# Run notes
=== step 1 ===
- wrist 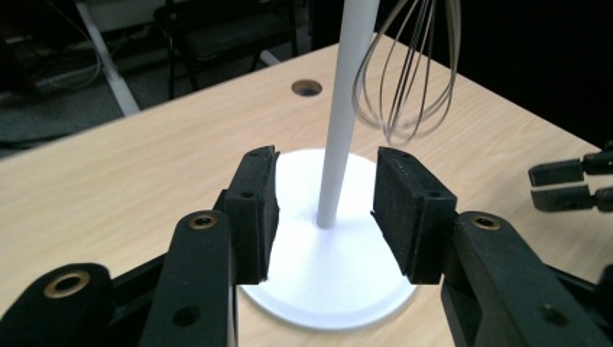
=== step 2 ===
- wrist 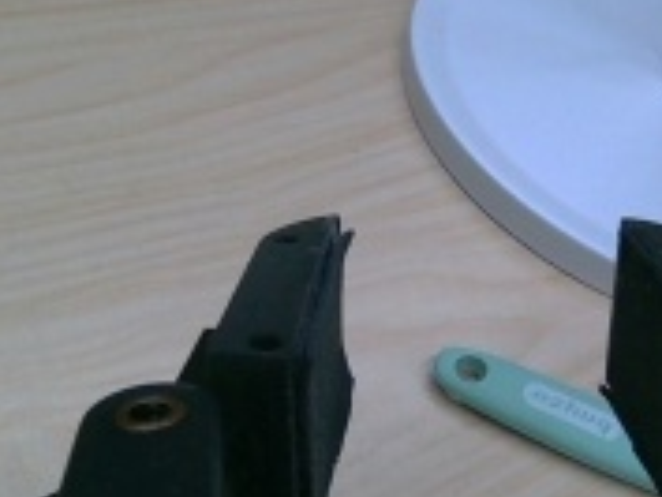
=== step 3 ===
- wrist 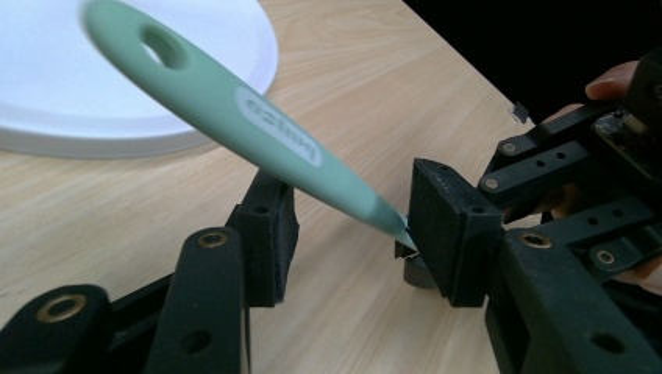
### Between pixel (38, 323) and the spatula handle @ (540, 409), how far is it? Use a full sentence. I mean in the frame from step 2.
The distance separating the spatula handle @ (540, 409) and pixel (38, 323) is roughly 12.0 cm.

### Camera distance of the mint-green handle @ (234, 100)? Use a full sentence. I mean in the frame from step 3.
The range from the camera to the mint-green handle @ (234, 100) is 6.7 cm.

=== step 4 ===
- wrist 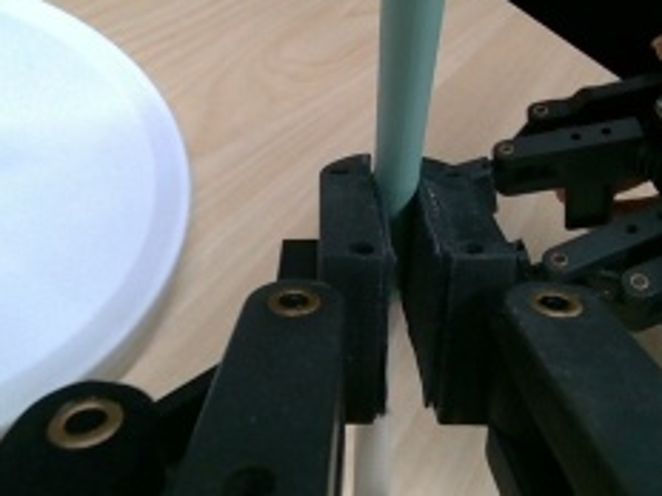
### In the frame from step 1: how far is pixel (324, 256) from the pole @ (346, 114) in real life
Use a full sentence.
Measured point to point, the pole @ (346, 114) and pixel (324, 256) are 14.5 cm apart.

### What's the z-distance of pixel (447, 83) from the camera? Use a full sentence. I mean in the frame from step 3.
The camera depth at pixel (447, 83) is 37.1 cm.

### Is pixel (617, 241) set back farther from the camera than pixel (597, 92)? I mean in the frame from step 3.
No.

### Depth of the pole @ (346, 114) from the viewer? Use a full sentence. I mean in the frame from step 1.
Seen from the camera, the pole @ (346, 114) lies at a depth of 21.8 cm.

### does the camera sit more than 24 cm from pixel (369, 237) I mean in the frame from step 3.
No.

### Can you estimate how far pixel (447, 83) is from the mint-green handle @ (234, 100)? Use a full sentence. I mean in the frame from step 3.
As the crow flies, the mint-green handle @ (234, 100) to pixel (447, 83) is 35.2 cm.

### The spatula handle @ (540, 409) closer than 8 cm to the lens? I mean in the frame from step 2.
No.

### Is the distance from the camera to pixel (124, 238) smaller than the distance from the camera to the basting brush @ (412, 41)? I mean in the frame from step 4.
No.

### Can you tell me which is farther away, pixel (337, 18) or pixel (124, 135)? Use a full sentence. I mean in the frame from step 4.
Out of pixel (337, 18) and pixel (124, 135), the one further from the camera is pixel (337, 18).

